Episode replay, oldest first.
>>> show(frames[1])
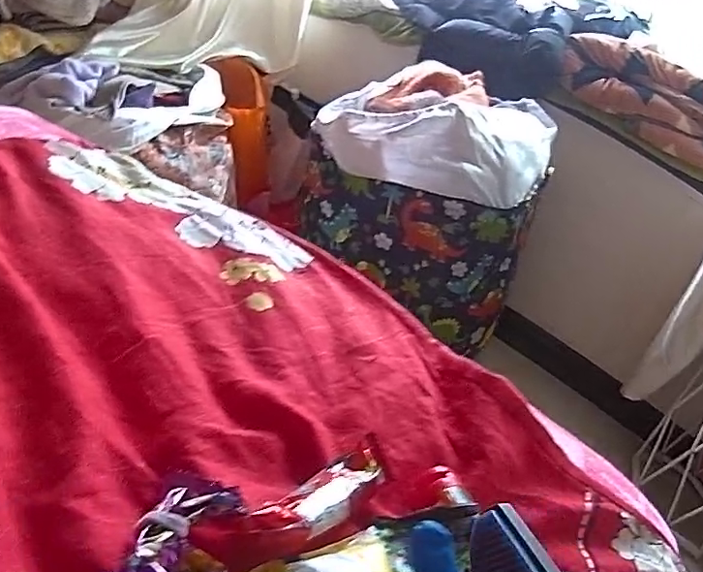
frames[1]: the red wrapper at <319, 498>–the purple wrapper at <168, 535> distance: 75 mm.
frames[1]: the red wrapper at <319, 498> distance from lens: 248 mm.
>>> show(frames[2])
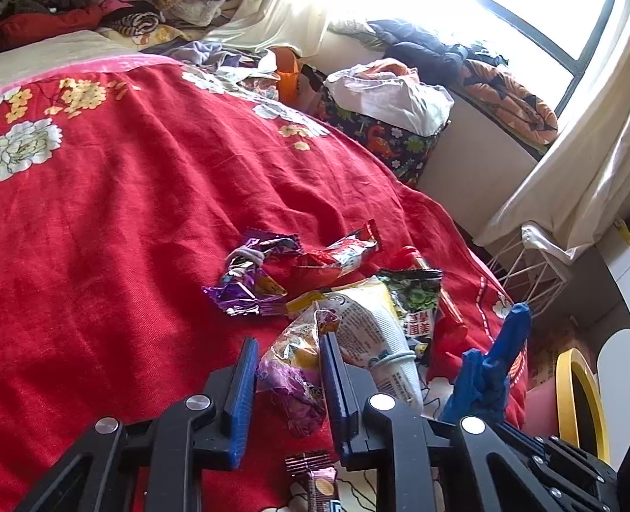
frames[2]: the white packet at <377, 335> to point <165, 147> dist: 215 mm.
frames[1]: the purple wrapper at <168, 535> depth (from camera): 193 mm.
